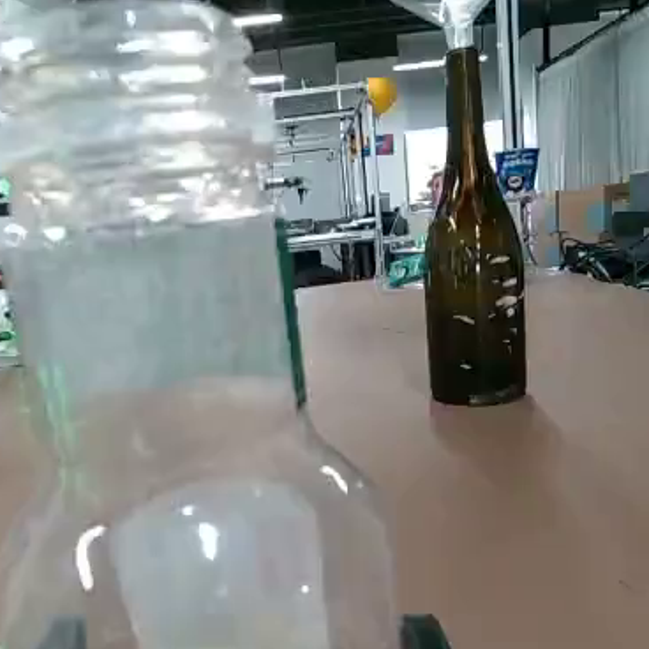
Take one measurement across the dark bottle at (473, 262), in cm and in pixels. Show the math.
Real size ≈ 29.2 cm
Edges: (467, 48), (477, 404)
Size in the image = √((477 - 467)² + (404 - 48)²) = 356 px
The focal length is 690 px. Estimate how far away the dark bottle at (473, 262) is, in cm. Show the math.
Depth = focal length × real size / size in the image = 690 × 29.2 / 356 = 56.6 cm
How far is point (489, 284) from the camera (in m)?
0.57
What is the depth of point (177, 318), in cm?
10.8
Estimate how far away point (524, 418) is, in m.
0.55
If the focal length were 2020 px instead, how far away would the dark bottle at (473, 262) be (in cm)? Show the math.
Depth = focal length × real size / size in the image = 2020 × 29.2 / 356 = 165.7 cm
